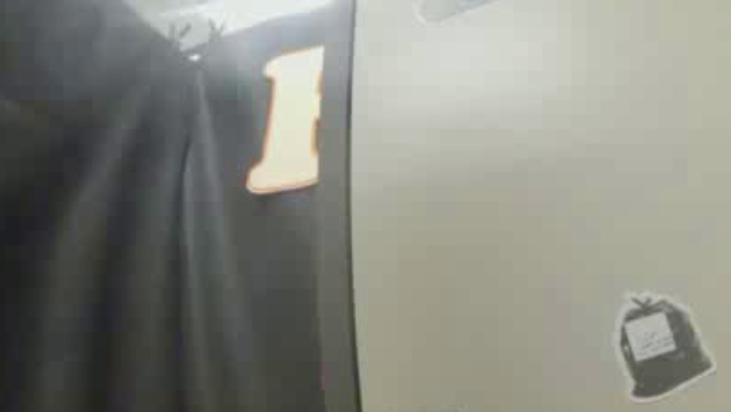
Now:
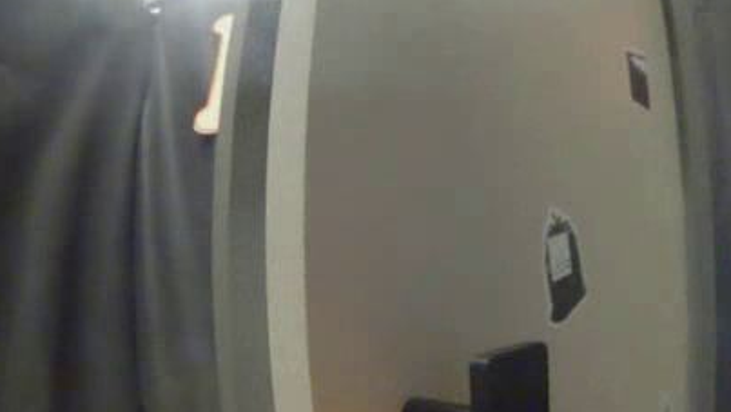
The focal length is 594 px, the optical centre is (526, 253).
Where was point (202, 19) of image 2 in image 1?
[249, 63]
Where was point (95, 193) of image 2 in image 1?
[139, 255]
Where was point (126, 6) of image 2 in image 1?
[160, 46]
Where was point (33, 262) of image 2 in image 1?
[69, 332]
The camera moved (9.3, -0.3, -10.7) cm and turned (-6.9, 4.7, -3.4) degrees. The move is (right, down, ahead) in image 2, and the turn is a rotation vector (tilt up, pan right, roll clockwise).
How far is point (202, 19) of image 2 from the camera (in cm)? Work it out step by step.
Same point in image 1: (249, 63)
Lens distortion: too large to triangulate
Depth: about 91.0 cm
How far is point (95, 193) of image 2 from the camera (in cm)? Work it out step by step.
Same point in image 1: (139, 255)
Lens distortion: too large to triangulate
Depth: about 78.5 cm
